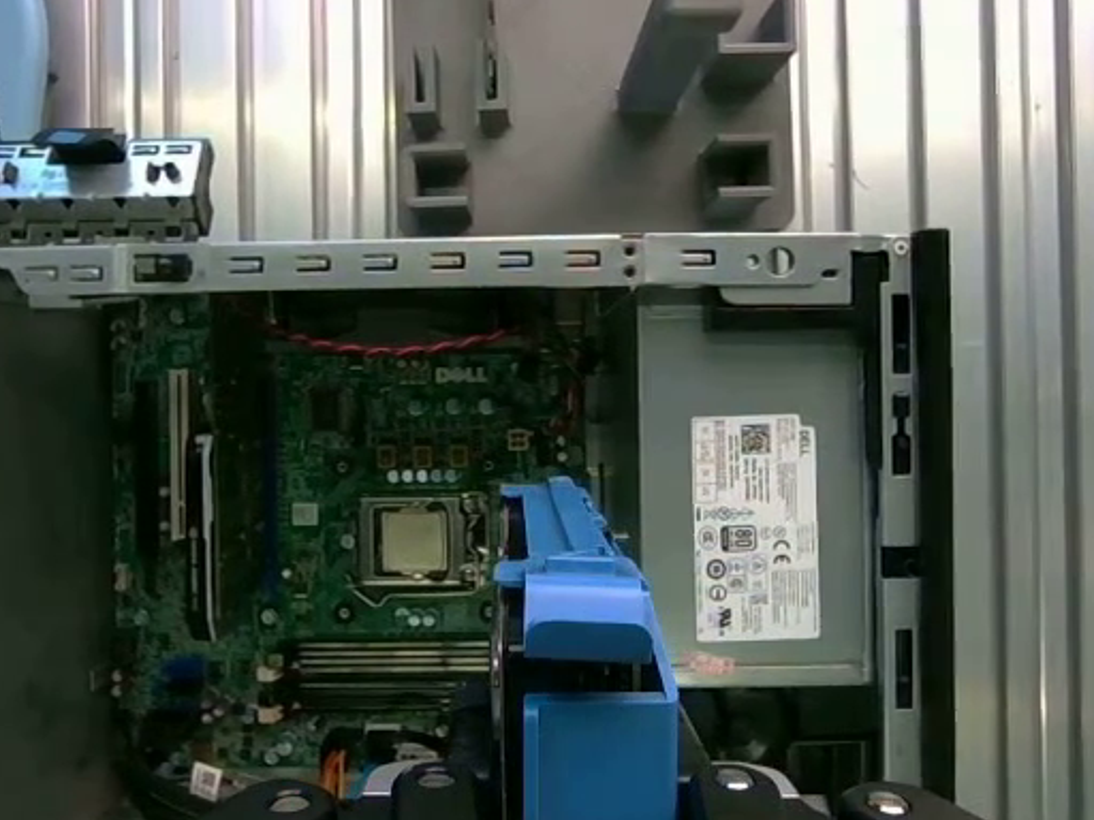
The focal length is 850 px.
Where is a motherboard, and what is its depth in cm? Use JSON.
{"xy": [306, 479], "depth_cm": 43.0}
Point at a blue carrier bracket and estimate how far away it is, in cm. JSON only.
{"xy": [599, 750], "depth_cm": 11.3}
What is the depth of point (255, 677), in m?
0.426
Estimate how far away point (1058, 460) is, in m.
0.446
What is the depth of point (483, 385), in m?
0.428
